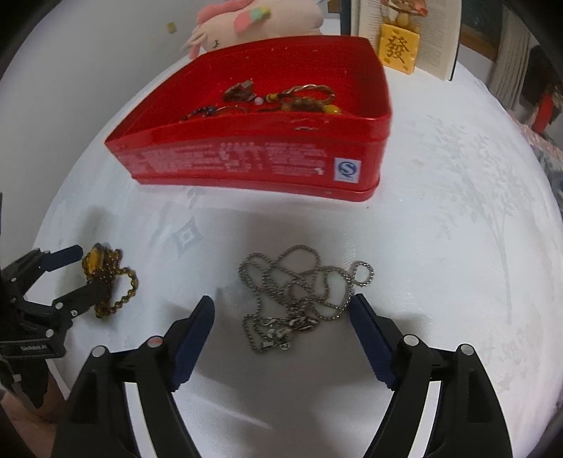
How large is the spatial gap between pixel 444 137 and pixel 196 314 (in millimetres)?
268

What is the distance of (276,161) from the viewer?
0.129 m

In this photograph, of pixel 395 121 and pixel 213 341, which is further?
pixel 395 121

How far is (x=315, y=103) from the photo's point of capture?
0.175 meters

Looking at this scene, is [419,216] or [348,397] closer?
[348,397]

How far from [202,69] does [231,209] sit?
27.1 cm

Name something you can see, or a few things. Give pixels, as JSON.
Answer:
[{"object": "tangled silver chain", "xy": [299, 296]}]

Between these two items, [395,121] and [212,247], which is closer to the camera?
[212,247]

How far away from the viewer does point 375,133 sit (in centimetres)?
9.2

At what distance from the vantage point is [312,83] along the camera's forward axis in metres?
0.234

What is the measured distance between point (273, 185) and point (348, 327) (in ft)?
0.350

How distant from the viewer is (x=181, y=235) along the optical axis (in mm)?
158

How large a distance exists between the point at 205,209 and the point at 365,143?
12.6cm

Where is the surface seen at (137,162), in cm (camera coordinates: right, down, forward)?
(-13.7, -7.4, 16.3)

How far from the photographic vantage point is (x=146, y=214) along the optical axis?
0.178 meters

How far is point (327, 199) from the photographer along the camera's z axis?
0.489 feet

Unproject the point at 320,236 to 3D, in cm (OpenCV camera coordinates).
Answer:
(2.5, -0.2, 13.7)

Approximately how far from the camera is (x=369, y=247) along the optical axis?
0.128 m
